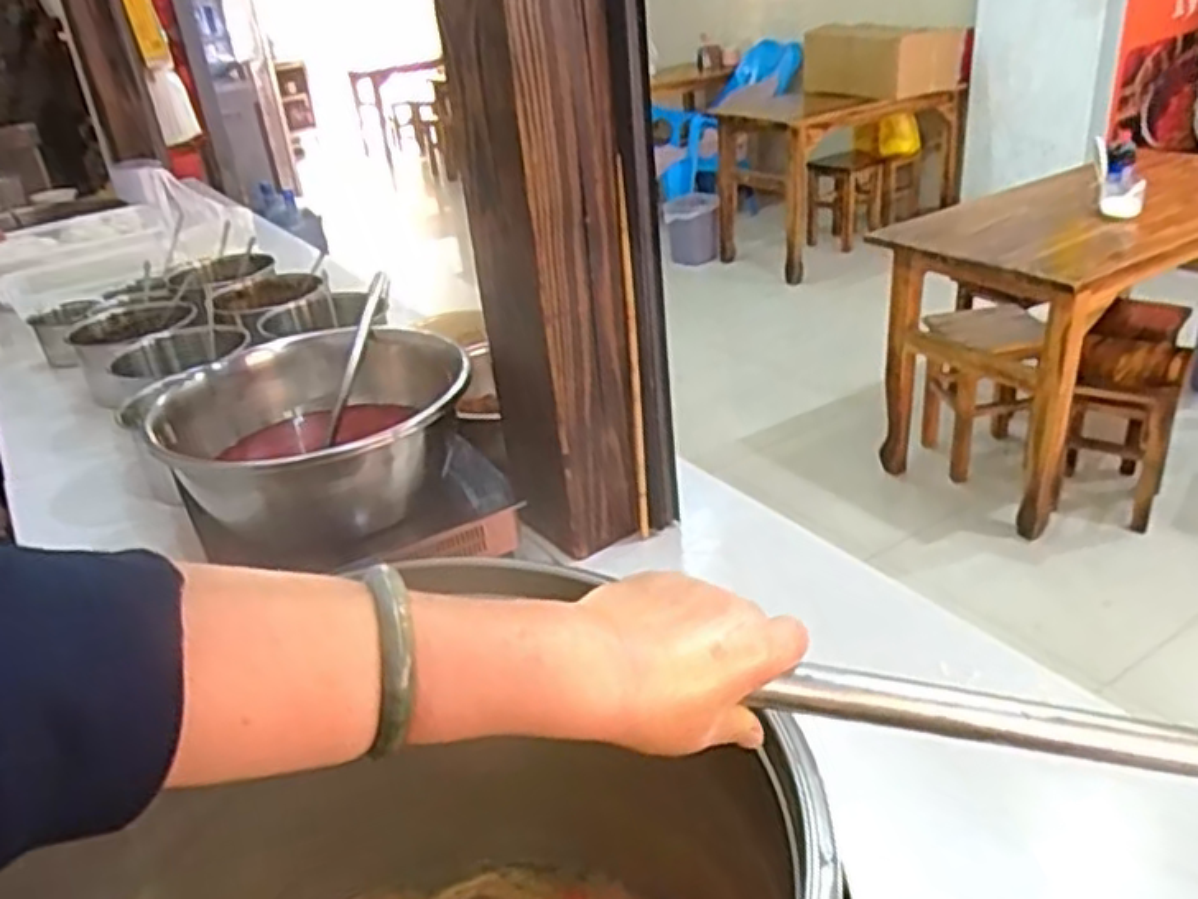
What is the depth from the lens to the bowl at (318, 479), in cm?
109.0
